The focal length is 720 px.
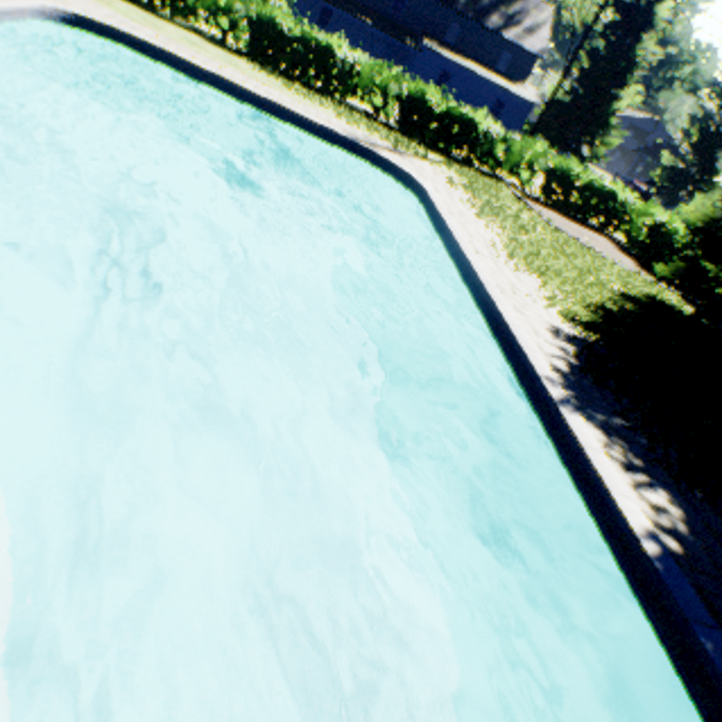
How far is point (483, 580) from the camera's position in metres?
8.99

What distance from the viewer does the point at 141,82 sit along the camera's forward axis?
62.3ft

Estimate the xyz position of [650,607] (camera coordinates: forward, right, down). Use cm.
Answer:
(626, 251, 213)

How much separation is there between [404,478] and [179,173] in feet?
43.0

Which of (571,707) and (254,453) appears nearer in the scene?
(571,707)

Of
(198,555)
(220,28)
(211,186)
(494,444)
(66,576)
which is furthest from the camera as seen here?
(220,28)

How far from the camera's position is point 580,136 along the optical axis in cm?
5239

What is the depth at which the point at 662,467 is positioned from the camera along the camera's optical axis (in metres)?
8.62

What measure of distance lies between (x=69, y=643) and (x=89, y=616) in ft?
1.07

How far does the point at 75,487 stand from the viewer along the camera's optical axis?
7268 millimetres

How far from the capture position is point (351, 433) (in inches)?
436

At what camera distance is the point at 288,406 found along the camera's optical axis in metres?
10.9

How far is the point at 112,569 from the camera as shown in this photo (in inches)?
257

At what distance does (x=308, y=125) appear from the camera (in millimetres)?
19757

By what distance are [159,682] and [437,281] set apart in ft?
34.5

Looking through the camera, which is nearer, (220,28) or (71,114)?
(71,114)

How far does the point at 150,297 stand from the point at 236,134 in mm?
9111

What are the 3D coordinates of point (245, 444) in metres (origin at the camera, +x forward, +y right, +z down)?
(9.40, -1.48, 1.07)

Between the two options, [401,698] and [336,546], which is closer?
[401,698]

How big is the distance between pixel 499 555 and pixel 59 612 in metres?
5.08

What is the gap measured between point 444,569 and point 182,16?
23.1 metres

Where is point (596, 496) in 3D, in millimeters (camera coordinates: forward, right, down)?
(7507, 2452, 1402)

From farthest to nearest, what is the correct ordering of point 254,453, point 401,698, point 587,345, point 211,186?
point 211,186 > point 587,345 > point 254,453 > point 401,698
